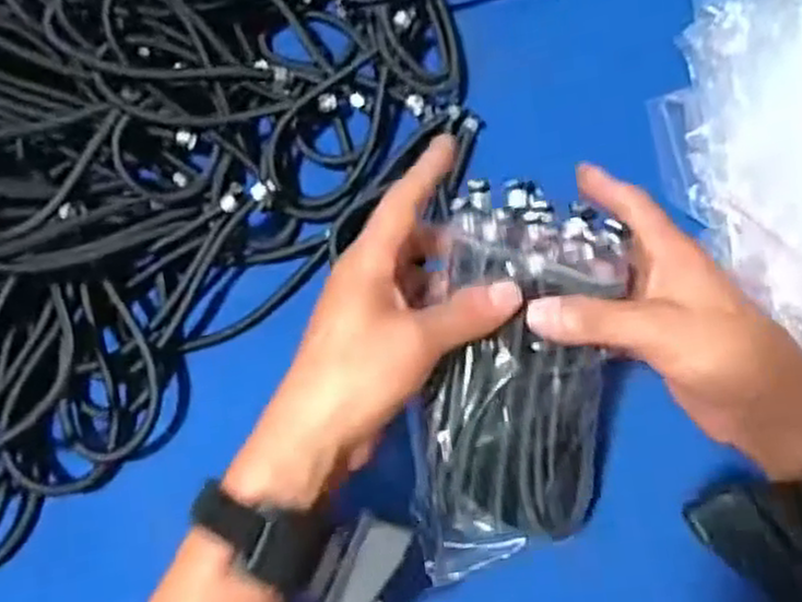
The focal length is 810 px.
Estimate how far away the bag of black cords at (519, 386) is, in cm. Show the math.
Edge pixels: (524, 180), (458, 580)
True size ≈ 21.5 cm
Apparent size = √((524 − 458)² + (580 − 180)²) = 405 px
Distance = focal length × true size ÷ apparent size = 810 × 21.5 ÷ 405 = 43.0 cm
